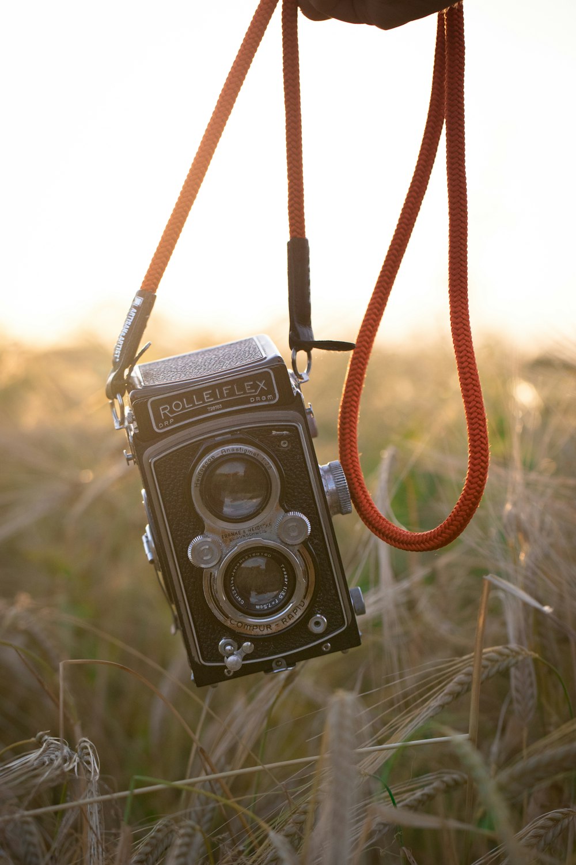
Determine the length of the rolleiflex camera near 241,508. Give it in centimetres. Around 14.7cm.
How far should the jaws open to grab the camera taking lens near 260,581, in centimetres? Around 3.2cm.
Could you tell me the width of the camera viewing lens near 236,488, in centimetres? Around 3.1cm.
